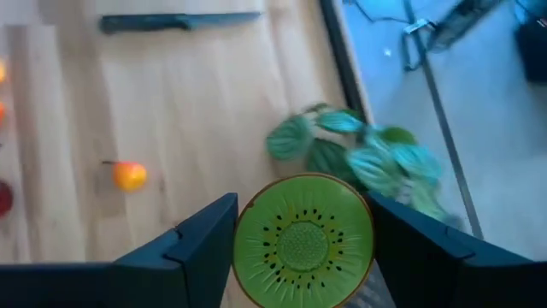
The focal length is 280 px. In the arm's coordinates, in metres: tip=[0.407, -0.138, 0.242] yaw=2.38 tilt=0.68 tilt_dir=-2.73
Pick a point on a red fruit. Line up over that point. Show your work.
Red fruit: pixel (6, 196)
Going straight down, the gripper lands at: (305, 200)
Error right in the picture ≈ -0.206 m
Error up in the picture ≈ 0.016 m
Picture right, in the arm's axes = (cos(yaw), sin(yaw)) = (cos(2.38), sin(2.38)) = (-0.724, 0.690)
Picture up, in the arm's axes = (-sin(yaw), cos(yaw)) = (-0.690, -0.724)
Move = error right * picture right + error up * picture up = -0.206 * (-0.724, 0.690) + 0.016 * (-0.690, -0.724) = (0.138, -0.154) m
New position = tip + move = (0.407, -0.138) + (0.138, -0.154) = (0.545, -0.292) m
Length of the move = sqrt(0.138^2 + (-0.154)^2) = 0.207 m
Lined up already (within 0.02 m)? 0.207 >= 0.02, so no
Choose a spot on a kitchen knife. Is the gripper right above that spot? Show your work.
Kitchen knife: pixel (147, 22)
Going straight down, the gripper lands at: (305, 200)
Error right in the picture ≈ -0.112 m
Error up in the picture ≈ 0.235 m
Picture right, in the arm's axes = (cos(yaw), sin(yaw)) = (cos(2.38), sin(2.38)) = (-0.724, 0.690)
Picture up, in the arm's axes = (-sin(yaw), cos(yaw)) = (-0.690, -0.724)
Move = error right * picture right + error up * picture up = -0.112 * (-0.724, 0.690) + 0.235 * (-0.690, -0.724) = (-0.081, -0.247) m
New position = tip + move = (0.407, -0.138) + (-0.081, -0.247) = (0.326, -0.385) m
Length of the move = sqrt((-0.081)^2 + (-0.247)^2) = 0.260 m
Lined up (within 0.02 m)? 0.260 >= 0.02, so no
